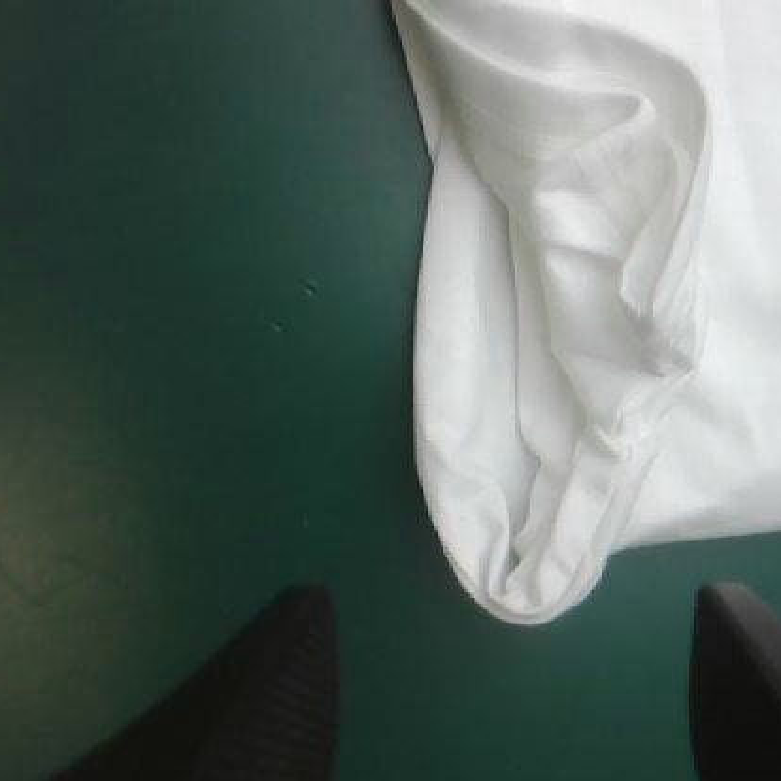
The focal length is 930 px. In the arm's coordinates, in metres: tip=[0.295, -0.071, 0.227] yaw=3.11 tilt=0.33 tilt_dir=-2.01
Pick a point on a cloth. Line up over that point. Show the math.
Cloth: at (774, 265)
Spot straight below the gripper: (455, 500)
Offset right in the image ≈ 0.093 m
Offset up in the image ≈ 0.061 m
Image right, in the arm's axes = (cos(yaw), sin(yaw)) = (cos(3.11), sin(3.11)) = (-1.000, 0.032)
Image up, in the arm's axes = (-sin(yaw), cos(yaw)) = (-0.032, -1.000)
Move = offset right × image right + offset up × image up = 0.093 × (-1.000, 0.032) + 0.061 × (-0.032, -1.000) = (-0.095, -0.058) m
Target = tip + move = (0.295, -0.071) + (-0.095, -0.058) = (0.200, -0.129) m
Length of the move = √((-0.095)² + (-0.058)²) = 0.111 m
Already lined up (within 0.02 m)? 0.111 ≥ 0.02, so no
